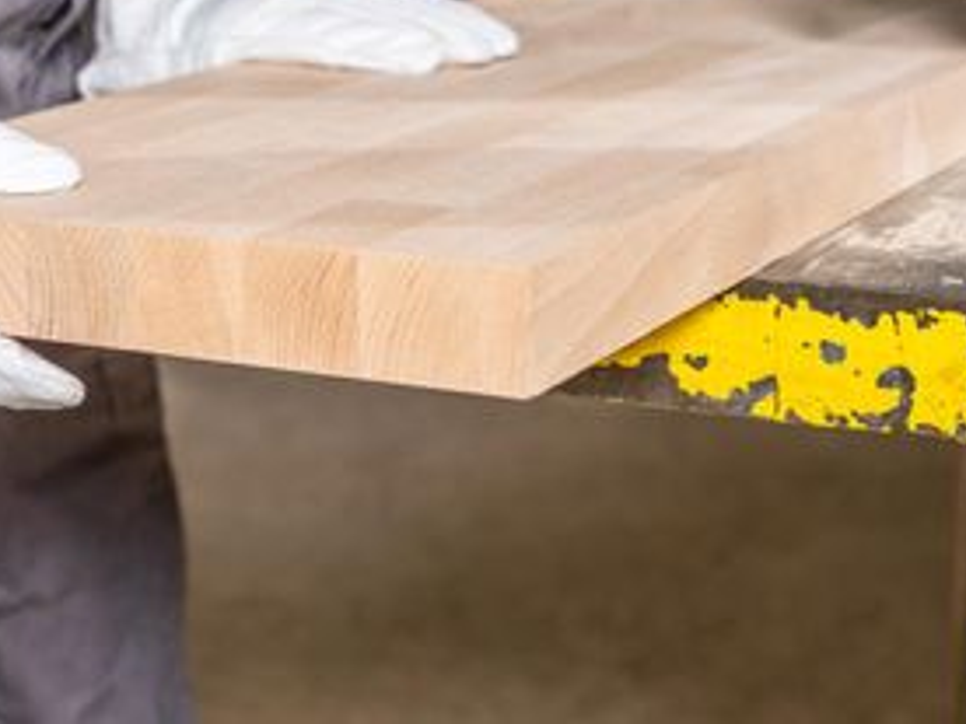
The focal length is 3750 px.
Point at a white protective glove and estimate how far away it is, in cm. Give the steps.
Location: (267, 19)
Edges: (99, 8), (512, 33)
Apparent size = √((512 − 99)² + (33 − 8)²) = 414 px
Real size ≈ 23.9 cm
Distance = focal length × real size / apparent size = 3750 × 23.9 / 414 = 216.5 cm
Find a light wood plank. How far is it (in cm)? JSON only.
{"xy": [498, 183], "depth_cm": 177.5}
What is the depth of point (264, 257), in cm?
167.1
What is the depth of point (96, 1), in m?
2.303
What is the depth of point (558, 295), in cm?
164.0
